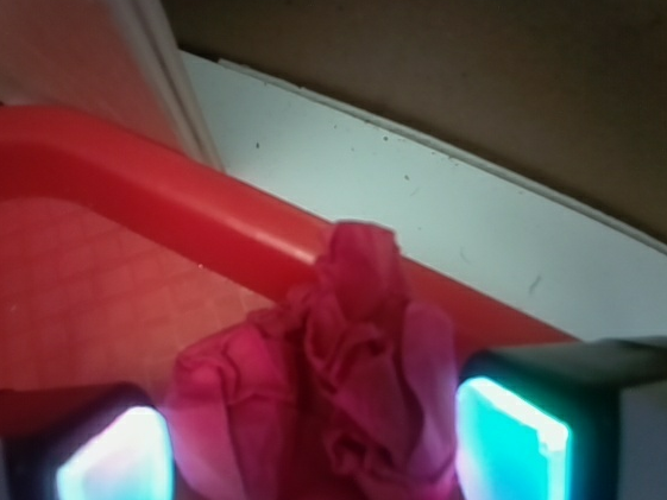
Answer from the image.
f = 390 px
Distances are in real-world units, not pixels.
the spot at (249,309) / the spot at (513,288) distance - 3 inches.
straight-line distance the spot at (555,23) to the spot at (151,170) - 3 inches.
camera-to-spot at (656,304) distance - 4 inches.
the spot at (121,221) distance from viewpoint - 4 inches.
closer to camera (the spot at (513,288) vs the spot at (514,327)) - The spot at (514,327).
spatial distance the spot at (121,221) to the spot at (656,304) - 6 inches.
